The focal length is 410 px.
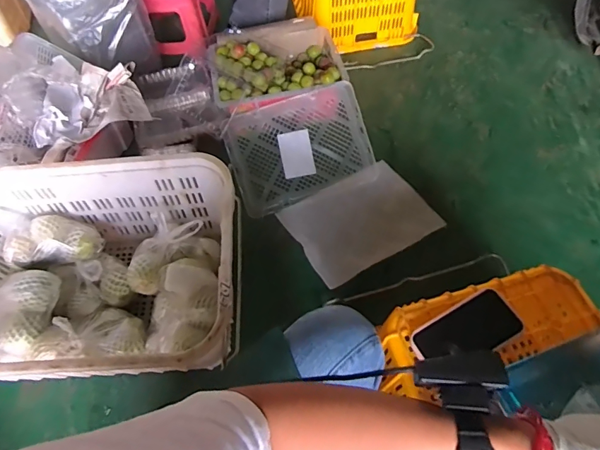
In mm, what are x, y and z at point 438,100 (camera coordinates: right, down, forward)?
(453, -412, 1346)

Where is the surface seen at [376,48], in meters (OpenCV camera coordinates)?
(0.280, -0.653, 1.481)

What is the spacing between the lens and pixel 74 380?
942 mm

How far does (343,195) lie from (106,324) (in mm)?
671

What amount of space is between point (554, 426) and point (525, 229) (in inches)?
33.73

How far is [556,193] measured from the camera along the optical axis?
3.796 ft

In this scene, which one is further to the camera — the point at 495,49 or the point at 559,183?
the point at 495,49

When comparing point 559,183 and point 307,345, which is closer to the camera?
point 307,345

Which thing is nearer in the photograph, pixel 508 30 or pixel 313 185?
pixel 313 185

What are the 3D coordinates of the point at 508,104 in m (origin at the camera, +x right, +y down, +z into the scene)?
(0.663, -0.389, 1.321)

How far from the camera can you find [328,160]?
1.165m

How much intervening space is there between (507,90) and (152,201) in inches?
45.57

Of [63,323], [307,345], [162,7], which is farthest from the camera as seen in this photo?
[162,7]

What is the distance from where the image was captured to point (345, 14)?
4.520 feet

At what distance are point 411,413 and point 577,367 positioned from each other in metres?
0.330

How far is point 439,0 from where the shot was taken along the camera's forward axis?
1.617 meters

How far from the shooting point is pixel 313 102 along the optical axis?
3.745 feet

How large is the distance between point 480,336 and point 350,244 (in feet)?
1.560

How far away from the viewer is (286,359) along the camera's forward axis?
0.521 m

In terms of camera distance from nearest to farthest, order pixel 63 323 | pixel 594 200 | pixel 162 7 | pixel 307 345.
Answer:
pixel 307 345 → pixel 63 323 → pixel 594 200 → pixel 162 7

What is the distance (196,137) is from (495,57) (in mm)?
1068

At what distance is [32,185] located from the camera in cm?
89.6

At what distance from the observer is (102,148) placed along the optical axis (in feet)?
3.697
